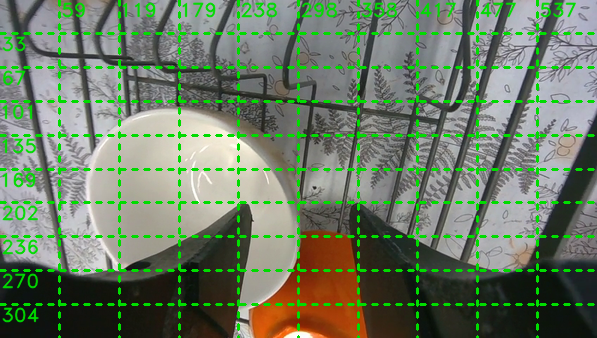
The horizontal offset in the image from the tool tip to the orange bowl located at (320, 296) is 1.2 cm right.
